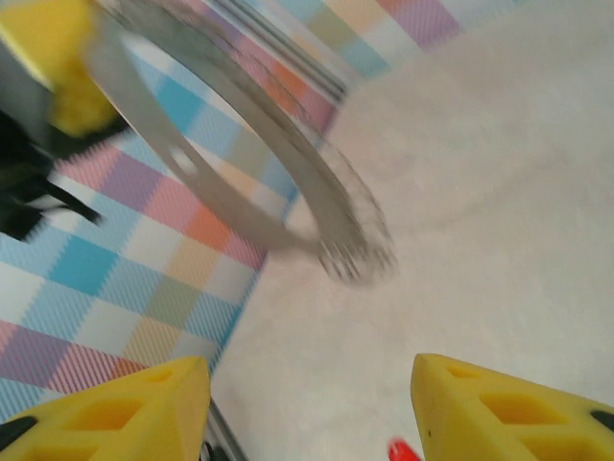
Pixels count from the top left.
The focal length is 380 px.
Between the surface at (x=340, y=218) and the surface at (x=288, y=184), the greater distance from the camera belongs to the surface at (x=288, y=184).
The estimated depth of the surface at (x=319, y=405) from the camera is 44.2 cm.
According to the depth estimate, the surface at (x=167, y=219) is 74.0 cm from the camera.
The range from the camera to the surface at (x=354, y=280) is 50.1 cm.
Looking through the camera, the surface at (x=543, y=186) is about 34.0 cm away.
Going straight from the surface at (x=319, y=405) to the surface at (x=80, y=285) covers 49.2 cm.
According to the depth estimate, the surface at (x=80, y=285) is 67.4 cm from the camera.
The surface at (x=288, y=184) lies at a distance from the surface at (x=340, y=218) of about 69.9 cm.
